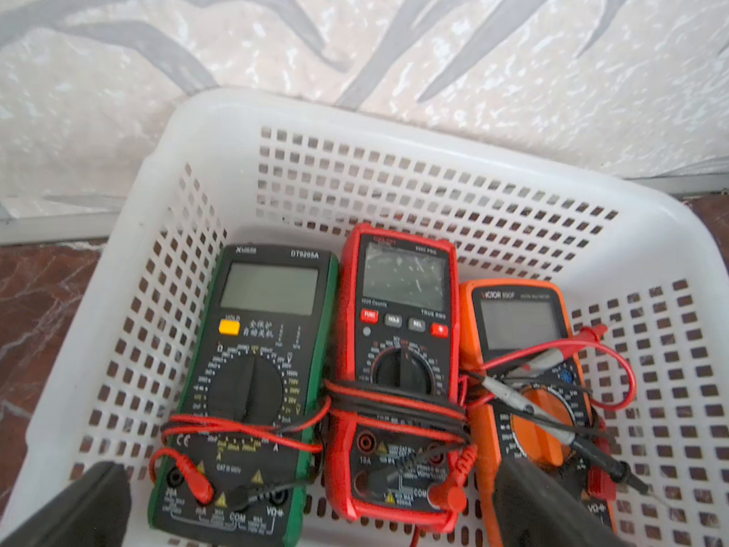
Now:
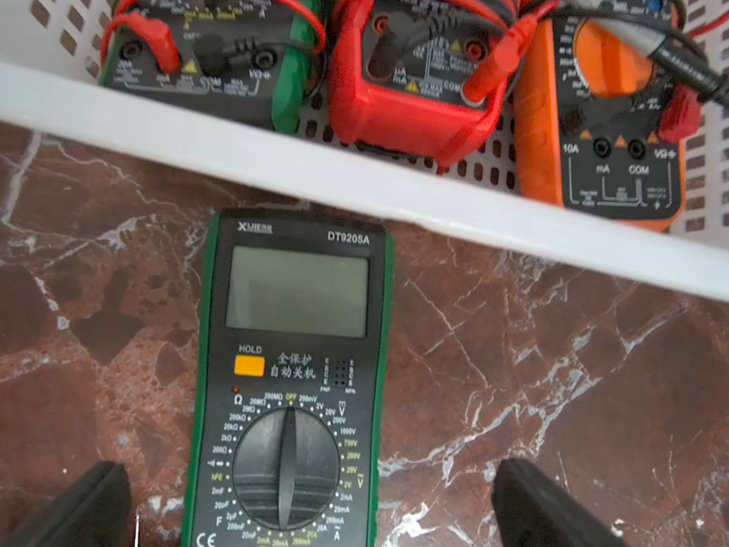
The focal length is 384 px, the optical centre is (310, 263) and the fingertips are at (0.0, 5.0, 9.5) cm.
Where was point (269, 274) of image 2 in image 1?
out of view
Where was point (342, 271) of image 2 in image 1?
out of view
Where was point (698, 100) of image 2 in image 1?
[611, 479]
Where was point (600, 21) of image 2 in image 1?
[527, 418]
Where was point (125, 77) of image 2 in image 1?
[171, 506]
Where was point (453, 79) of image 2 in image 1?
[421, 486]
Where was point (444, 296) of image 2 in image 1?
out of view
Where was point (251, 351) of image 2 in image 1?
out of view
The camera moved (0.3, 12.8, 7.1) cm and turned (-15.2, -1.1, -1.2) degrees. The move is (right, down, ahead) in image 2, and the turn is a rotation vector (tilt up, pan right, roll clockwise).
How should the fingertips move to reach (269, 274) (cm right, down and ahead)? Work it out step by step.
Match in image 1: out of view, so can't triangulate
Depth by eye ~ 17.2 cm
Right of the camera = (x - centre x) * depth / focal length = (269 - 310) * 17.2 / 384 = -1.8 cm
Down from the camera = (y - centre y) * depth / focal length = (274 - 263) * 17.2 / 384 = 0.5 cm
Offset = (right, down, depth) - fingertips = (-1.8, 0.5, 17.2) - (0.0, 5.0, 9.5) = (-1.8, -4.5, 7.7) cm
Between the fingers? no
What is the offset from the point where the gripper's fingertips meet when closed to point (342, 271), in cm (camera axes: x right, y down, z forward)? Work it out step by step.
Match in image 1: out of view, so can't triangulate
Depth by eye ~ 17.6 cm
Right of the camera = (x - centre x) * depth / focal length = (342 - 310) * 17.6 / 384 = 1.5 cm
Down from the camera = (y - centre y) * depth / focal length = (271 - 263) * 17.6 / 384 = 0.4 cm
Offset = (right, down, depth) - fingertips = (1.5, 0.4, 17.6) - (0.0, 5.0, 9.5) = (1.5, -4.6, 8.1) cm
Between the fingers? no
